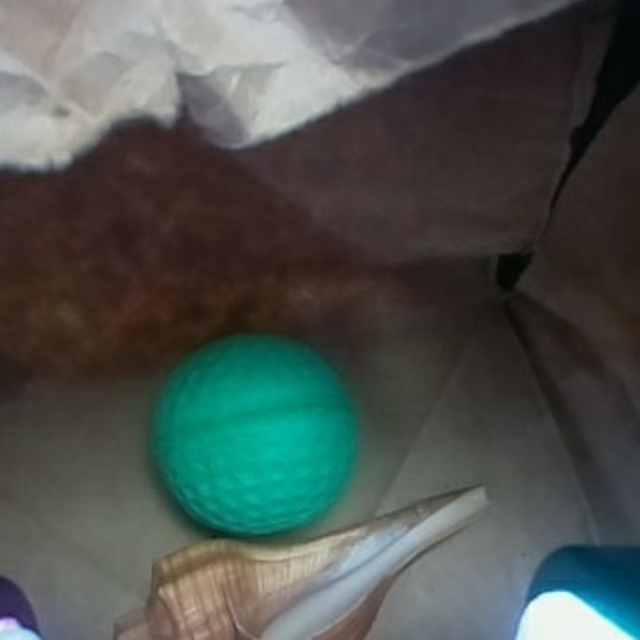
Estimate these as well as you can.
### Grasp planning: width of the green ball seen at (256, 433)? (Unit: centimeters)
4.0 centimeters

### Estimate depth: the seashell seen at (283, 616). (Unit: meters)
0.105 meters

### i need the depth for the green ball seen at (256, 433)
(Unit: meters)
0.108 meters

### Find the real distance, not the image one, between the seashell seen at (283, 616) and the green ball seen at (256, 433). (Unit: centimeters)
3.2 centimeters

